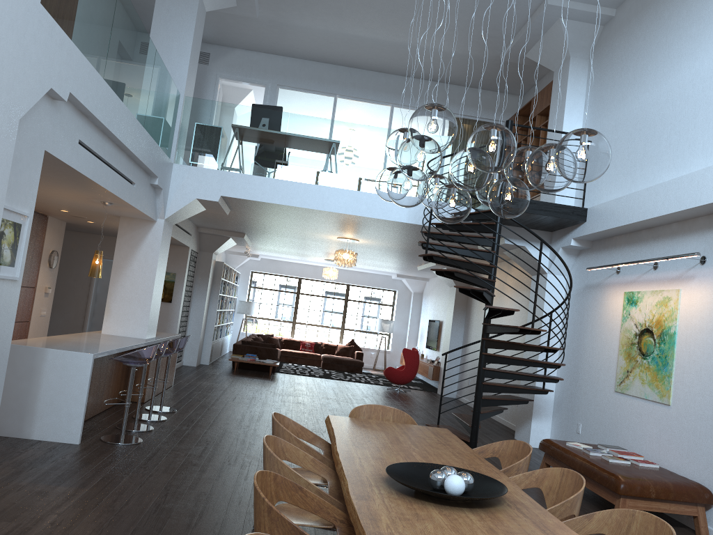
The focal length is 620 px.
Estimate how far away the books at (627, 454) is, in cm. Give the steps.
Edges: (611, 452), (643, 456)
Physical span: about 34.7 cm
Span in pixels = sqrt((643 - 611)^2 + (456 - 452)^2) = 32 px
Depth = focal length * physical span / span in pixels = 620 * 34.7 / 32 = 672.3 cm
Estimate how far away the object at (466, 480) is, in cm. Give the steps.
Edges: (462, 470), (470, 490)
Physical span: about 10.7 cm
Span in pixels = sqrt((470 - 462)^2 + (490 - 470)^2) = 22 px
Depth = focal length * physical span / span in pixels = 620 * 10.7 / 22 = 301.5 cm
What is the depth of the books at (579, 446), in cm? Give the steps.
Edges: (566, 442), (592, 448)
Physical span: about 29.5 cm
Span in pixels = sqrt((592 - 566)^2 + (448 - 442)^2) = 27 px
Depth = focal length * physical span / span in pixels = 620 * 29.5 / 27 = 677.4 cm
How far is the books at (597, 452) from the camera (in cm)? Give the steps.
Edges: (582, 450), (611, 454)
Physical span: about 30.2 cm
Span in pixels = sqrt((611 - 582)^2 + (454 - 450)^2) = 29 px
Depth = focal length * physical span / span in pixels = 620 * 30.2 / 29 = 645.7 cm
